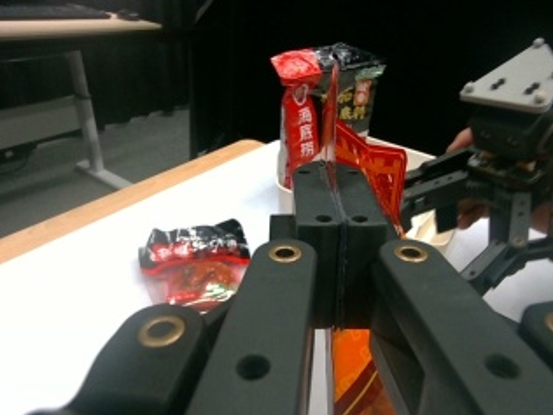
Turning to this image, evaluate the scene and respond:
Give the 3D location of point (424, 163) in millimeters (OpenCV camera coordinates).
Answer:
(113, -33, 282)

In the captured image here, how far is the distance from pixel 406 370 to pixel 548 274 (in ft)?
1.565

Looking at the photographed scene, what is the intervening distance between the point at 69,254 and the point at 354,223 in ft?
1.386

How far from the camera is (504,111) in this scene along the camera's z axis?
23.1 centimetres

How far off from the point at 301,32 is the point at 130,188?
0.961m

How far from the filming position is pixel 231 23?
139.5 centimetres

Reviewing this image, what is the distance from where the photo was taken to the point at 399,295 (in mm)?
66

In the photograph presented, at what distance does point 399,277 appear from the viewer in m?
0.069

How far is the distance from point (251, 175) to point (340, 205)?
1.716ft

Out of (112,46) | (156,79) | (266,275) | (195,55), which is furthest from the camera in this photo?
(156,79)

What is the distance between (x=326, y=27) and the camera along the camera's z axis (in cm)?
122.3

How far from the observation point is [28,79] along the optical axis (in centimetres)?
188.4

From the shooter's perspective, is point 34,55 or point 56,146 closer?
point 34,55

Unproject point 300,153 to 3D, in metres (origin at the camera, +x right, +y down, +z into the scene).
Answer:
(0.029, -0.065, 0.454)

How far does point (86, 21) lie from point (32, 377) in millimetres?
1314

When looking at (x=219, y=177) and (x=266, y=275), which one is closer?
(x=266, y=275)

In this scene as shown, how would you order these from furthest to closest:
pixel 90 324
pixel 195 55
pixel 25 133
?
pixel 25 133 > pixel 195 55 > pixel 90 324

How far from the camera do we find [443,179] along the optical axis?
26.6 cm

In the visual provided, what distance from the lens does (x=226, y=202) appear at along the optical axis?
21.19 inches

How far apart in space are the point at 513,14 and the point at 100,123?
86.10 inches

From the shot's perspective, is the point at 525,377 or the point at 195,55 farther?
the point at 195,55

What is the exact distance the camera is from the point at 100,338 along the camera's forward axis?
0.336 m

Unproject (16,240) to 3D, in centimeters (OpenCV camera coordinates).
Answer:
(-30.4, 3.9, 46.3)
